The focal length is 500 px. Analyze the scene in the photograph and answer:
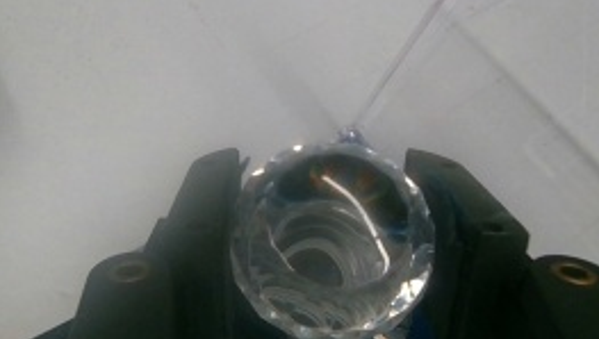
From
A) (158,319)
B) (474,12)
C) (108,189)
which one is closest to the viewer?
(158,319)

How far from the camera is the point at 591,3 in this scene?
21.6 cm

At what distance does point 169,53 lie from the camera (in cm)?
19.0

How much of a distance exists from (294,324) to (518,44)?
0.168 meters

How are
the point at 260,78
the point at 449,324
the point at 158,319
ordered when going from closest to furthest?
the point at 158,319 < the point at 449,324 < the point at 260,78

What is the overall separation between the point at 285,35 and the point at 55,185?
0.336 ft

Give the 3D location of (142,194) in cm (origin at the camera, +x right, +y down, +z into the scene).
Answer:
(-5.3, 0.8, 16.4)

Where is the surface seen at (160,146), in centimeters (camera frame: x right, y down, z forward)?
(-4.9, -0.8, 17.2)

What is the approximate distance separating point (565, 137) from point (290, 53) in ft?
0.351

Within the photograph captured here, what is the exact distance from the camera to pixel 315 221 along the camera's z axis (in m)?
0.092

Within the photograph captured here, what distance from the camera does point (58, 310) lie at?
0.145 m

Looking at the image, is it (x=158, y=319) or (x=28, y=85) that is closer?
(x=158, y=319)

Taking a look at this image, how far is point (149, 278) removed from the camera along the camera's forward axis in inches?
2.73

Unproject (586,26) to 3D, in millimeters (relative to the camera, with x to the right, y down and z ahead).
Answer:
(119, -60, 210)

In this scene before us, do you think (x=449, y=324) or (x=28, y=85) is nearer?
(x=449, y=324)

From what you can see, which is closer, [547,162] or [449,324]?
[449,324]

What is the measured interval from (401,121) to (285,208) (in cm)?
10.3

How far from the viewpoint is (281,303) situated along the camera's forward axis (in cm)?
8.4

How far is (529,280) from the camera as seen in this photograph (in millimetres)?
71

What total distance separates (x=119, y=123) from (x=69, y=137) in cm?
1.8

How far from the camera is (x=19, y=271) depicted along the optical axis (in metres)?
0.149

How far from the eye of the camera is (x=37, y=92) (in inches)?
7.03

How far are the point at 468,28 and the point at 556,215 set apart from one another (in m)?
0.083
